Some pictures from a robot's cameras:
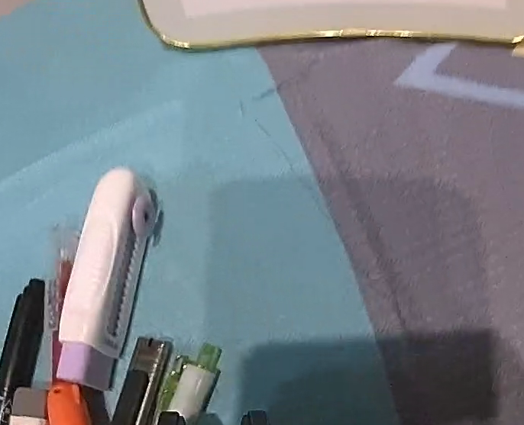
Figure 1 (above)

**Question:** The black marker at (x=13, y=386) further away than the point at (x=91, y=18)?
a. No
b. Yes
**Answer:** a

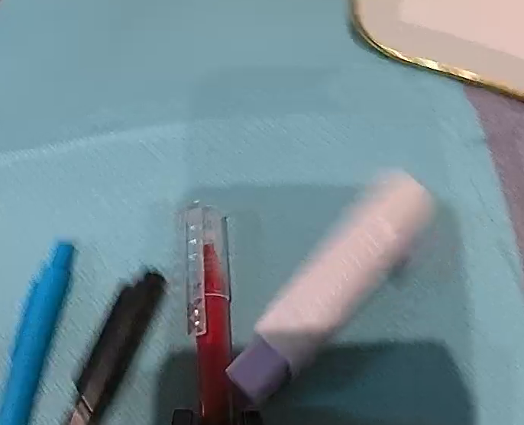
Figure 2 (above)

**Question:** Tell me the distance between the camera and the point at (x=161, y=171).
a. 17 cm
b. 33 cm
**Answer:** a

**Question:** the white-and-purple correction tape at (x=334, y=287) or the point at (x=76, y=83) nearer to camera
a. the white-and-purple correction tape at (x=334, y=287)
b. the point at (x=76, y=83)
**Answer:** a

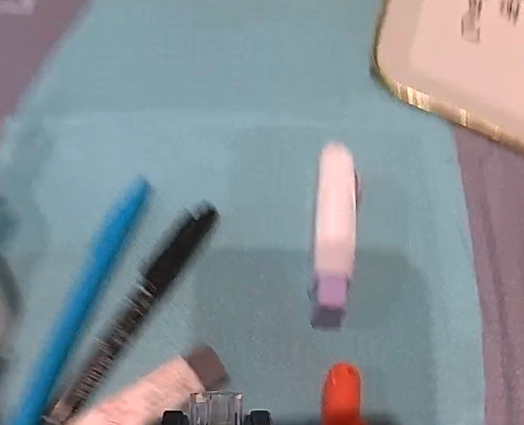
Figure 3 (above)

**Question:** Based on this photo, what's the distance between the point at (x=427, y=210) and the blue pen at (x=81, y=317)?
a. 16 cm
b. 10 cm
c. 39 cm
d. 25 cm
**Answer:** a

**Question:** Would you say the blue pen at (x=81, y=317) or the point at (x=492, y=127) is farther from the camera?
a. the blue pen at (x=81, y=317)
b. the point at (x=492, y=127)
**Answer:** b

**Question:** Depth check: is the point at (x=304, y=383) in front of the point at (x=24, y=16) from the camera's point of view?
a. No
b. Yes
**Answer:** b

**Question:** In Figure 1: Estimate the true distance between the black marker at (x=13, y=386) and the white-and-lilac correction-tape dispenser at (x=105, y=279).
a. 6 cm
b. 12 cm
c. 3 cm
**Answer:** a

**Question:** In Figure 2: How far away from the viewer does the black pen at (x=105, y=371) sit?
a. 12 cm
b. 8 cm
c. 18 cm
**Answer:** a

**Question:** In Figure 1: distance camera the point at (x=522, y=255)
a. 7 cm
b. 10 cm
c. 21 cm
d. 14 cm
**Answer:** d

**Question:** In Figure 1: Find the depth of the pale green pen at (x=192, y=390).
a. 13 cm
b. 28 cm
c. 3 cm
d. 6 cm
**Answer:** a

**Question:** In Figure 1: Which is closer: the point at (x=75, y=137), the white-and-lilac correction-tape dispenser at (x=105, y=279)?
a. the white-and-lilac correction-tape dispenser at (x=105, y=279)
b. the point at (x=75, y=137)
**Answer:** a

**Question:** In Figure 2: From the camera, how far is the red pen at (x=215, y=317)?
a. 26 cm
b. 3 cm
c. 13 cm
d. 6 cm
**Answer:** c

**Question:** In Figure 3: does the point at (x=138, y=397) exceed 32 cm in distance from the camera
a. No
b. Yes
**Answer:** a

